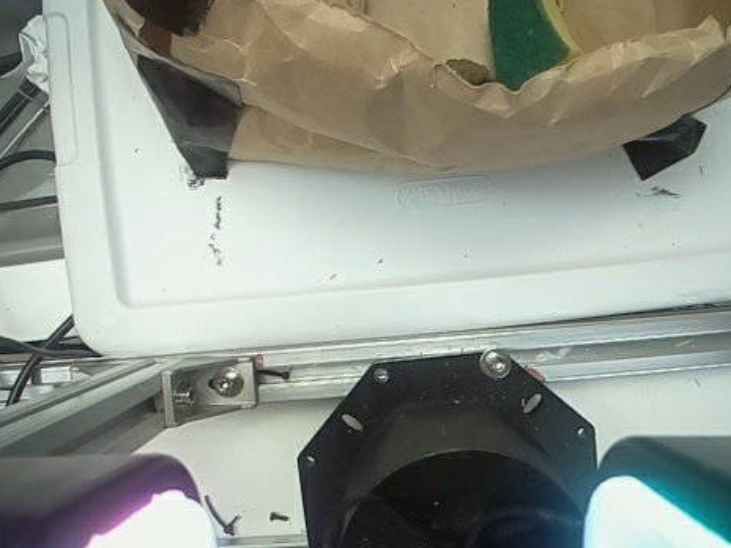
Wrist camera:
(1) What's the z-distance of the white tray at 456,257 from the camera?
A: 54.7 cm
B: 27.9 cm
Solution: B
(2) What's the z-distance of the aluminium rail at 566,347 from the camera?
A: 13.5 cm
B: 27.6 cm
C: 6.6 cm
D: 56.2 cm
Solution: B
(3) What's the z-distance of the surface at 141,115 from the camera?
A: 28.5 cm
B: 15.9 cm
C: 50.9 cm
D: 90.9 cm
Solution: A
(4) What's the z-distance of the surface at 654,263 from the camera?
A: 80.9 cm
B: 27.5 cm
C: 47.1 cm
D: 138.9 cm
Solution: B
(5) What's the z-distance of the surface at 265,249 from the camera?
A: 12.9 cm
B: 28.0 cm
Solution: B
